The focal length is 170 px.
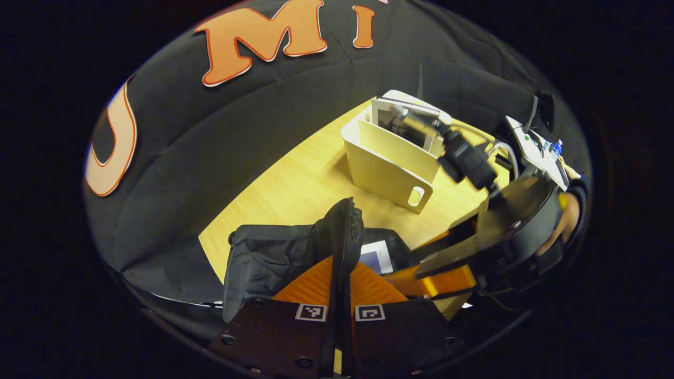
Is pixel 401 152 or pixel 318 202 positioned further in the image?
pixel 318 202

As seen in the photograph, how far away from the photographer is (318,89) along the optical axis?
0.482 meters

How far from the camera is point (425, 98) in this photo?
3.027 ft

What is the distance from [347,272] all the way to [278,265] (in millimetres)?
255

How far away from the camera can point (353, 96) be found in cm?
65.4

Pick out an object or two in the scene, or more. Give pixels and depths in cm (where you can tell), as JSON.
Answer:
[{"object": "black schoolbag", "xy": [263, 258], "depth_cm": 31.2}, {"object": "bookshelf", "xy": [390, 162], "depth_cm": 30.7}, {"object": "black cloth wall", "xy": [210, 147], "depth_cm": 34.1}, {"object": "wooden table", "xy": [295, 183], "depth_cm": 53.1}, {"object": "blue book", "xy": [376, 255]}]

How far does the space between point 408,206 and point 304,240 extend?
0.901 ft

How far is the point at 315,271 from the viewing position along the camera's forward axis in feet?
0.362

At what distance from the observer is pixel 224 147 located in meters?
0.380

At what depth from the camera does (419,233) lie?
0.376m

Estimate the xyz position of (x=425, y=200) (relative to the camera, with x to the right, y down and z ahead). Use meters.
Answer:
(0.202, 0.019, 0.342)

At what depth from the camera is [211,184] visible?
419 mm

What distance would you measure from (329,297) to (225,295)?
0.334 metres

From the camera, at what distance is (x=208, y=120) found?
28.2 cm

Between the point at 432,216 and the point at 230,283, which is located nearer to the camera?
the point at 230,283

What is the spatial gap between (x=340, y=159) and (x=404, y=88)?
2.554 ft

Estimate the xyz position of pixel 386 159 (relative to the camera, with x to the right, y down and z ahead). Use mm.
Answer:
(97, -73, 308)

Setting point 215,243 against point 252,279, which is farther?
point 215,243
